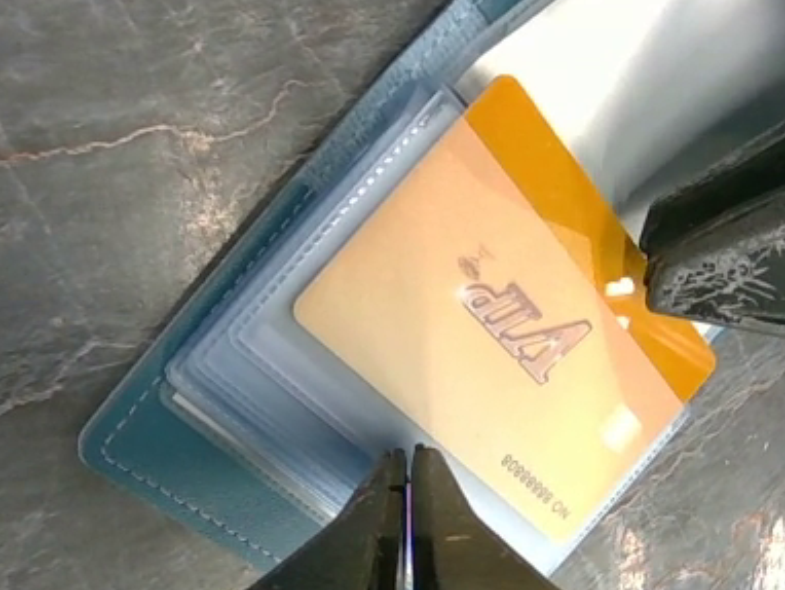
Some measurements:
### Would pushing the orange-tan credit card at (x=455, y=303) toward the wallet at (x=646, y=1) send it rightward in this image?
yes

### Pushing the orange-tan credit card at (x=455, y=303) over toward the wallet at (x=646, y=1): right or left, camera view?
right

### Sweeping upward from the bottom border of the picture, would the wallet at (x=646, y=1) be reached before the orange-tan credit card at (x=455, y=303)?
no

